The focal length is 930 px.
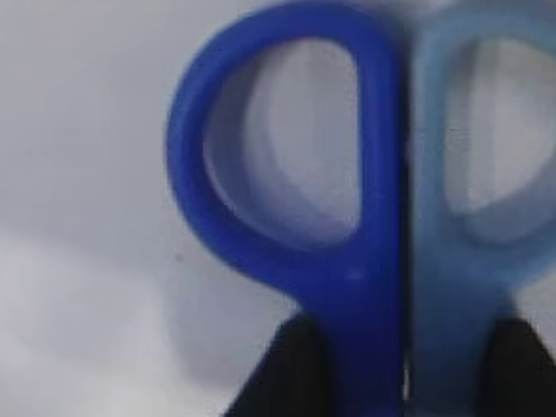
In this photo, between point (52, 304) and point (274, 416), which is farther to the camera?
point (52, 304)

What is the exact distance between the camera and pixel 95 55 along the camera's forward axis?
0.110m

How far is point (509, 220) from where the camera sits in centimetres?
11.1

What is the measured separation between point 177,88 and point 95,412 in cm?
4.8

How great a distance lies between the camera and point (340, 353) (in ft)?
0.370

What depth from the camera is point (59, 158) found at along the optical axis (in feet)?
0.380

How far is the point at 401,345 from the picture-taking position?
11.2 cm

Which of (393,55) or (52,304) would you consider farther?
(52,304)

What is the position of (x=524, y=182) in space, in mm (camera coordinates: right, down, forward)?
(29, -3, 109)

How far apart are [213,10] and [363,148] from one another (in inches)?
0.91

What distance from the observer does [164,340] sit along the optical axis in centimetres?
12.4

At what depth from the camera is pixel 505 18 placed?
0.099 m

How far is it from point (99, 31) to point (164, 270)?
30mm

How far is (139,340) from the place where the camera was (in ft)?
0.407

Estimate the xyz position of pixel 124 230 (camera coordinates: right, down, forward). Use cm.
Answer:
(-1.9, 0.3, 11.8)

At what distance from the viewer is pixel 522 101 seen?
105 millimetres

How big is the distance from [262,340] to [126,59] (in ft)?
0.129

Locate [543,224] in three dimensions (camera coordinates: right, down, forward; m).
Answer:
(0.032, 0.002, 0.111)

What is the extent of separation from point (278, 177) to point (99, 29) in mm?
26

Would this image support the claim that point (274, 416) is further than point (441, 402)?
No

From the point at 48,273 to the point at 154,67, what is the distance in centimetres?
3.1
